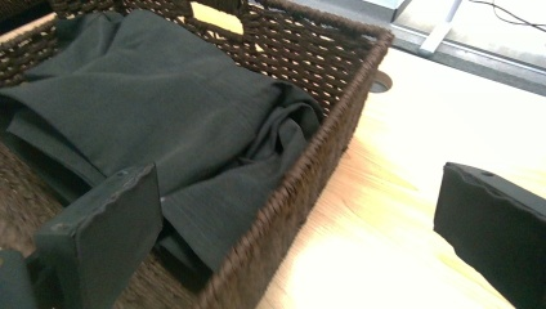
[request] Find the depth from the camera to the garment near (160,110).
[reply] 24.4 cm.
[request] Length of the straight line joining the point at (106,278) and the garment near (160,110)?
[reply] 20.4 cm.
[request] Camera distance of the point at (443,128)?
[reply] 31.9 cm.
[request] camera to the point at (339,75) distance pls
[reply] 27.2 cm.
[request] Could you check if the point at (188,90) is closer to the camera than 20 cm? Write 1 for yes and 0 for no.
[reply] 0
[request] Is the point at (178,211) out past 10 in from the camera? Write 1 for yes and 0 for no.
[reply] 0
